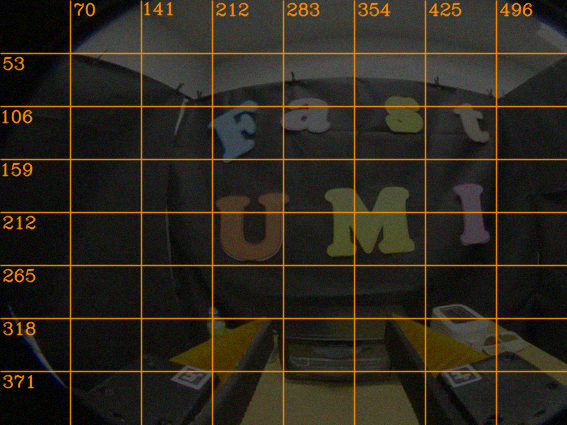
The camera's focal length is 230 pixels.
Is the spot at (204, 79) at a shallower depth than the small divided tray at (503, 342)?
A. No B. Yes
A.
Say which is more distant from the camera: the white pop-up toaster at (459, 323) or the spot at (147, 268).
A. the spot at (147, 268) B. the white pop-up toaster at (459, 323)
A.
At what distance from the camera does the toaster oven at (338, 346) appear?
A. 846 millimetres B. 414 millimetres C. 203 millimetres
B.
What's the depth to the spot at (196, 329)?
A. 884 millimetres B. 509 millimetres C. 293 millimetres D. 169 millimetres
A.
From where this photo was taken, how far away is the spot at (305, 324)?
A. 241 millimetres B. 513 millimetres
B.
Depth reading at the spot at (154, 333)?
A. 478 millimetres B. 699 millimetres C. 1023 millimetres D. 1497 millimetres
B.
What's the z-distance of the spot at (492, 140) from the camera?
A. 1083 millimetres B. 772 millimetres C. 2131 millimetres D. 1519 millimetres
B.
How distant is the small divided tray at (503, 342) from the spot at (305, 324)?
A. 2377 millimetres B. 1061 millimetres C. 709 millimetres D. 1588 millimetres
C.
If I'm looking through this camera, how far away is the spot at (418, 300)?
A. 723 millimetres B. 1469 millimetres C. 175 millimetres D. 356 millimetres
A.
